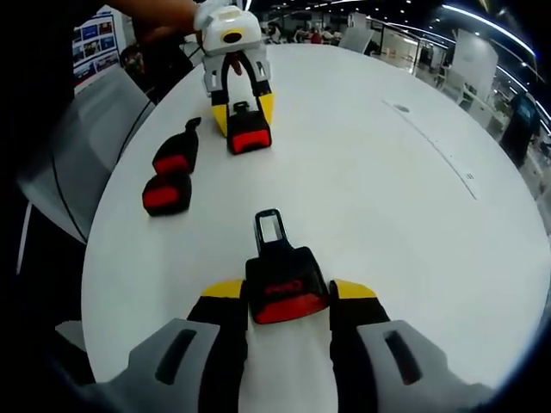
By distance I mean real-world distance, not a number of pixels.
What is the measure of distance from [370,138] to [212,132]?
0.794 ft

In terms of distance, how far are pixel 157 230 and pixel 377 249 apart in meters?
0.217

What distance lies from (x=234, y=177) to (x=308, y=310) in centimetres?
15.3

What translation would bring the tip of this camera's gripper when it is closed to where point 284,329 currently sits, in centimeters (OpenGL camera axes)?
(-0.2, -2.9, 1.8)

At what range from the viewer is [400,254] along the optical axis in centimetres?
13.3

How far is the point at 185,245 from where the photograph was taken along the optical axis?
149 millimetres

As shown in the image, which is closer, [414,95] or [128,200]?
[128,200]

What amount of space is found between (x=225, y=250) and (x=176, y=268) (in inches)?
2.04

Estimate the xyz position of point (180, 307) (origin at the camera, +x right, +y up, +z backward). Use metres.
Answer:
(-0.084, -0.087, -0.115)

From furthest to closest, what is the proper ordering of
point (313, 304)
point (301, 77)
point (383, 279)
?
point (301, 77)
point (383, 279)
point (313, 304)

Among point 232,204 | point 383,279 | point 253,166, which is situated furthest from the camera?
point 253,166

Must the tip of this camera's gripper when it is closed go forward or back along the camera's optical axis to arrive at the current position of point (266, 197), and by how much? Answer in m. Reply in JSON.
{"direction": "forward", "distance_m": 0.052}

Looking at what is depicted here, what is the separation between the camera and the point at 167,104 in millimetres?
396

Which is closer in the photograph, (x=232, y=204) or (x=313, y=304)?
(x=313, y=304)

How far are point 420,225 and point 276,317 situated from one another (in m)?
0.162

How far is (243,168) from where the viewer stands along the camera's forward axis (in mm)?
204

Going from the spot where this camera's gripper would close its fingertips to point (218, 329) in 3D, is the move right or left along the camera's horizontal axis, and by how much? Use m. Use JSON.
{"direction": "left", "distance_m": 0.029}

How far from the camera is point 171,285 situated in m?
0.126

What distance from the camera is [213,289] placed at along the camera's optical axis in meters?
0.086

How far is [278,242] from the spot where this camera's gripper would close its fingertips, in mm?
34

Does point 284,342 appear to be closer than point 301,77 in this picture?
Yes

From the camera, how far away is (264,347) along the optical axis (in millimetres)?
99

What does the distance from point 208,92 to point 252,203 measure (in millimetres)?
176

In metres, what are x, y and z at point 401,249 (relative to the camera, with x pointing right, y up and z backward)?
(0.109, -0.043, -0.135)

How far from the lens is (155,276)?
0.129 metres

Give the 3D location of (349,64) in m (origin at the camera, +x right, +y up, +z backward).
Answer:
(0.291, 0.595, -0.583)

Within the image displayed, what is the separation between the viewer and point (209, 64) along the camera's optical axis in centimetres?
18.6
